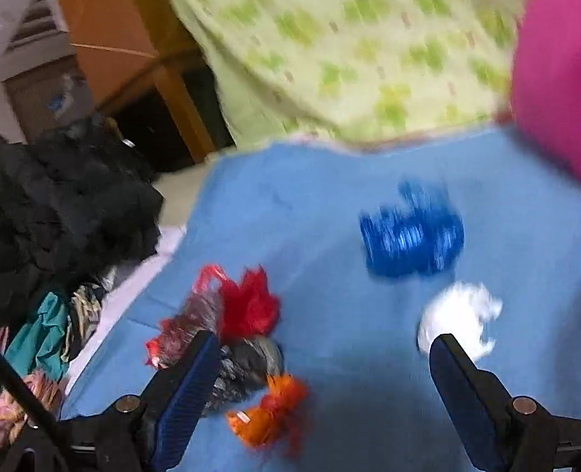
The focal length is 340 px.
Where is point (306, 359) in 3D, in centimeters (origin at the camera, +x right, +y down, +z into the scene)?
(1.4, 11.2, 29.4)

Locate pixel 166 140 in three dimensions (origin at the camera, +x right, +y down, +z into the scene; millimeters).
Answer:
(-428, -322, 1068)

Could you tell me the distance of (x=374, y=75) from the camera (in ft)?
2.578

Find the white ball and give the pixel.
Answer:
(457, 314)

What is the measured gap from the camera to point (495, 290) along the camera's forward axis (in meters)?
0.256

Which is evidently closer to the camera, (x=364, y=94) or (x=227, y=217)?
(x=227, y=217)

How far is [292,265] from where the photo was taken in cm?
43.6

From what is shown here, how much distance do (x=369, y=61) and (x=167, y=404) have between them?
0.914m

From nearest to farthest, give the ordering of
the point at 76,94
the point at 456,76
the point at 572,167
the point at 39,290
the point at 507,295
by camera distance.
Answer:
1. the point at 507,295
2. the point at 572,167
3. the point at 39,290
4. the point at 456,76
5. the point at 76,94

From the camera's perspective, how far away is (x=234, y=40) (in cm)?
88.7

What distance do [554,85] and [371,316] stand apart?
36.9 centimetres

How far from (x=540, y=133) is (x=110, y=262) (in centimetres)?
86.7

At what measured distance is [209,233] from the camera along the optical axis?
2.108ft

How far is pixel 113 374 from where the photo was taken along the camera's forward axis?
39.6cm

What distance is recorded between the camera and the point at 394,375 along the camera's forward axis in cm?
23.8

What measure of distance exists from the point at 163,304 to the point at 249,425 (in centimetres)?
32.7

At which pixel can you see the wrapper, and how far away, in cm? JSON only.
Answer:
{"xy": [269, 414], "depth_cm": 22.9}

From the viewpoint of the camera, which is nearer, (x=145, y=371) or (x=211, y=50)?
(x=145, y=371)

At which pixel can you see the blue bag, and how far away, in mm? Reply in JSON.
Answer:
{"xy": [409, 233], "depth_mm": 288}

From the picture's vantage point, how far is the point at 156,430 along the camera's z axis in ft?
0.222
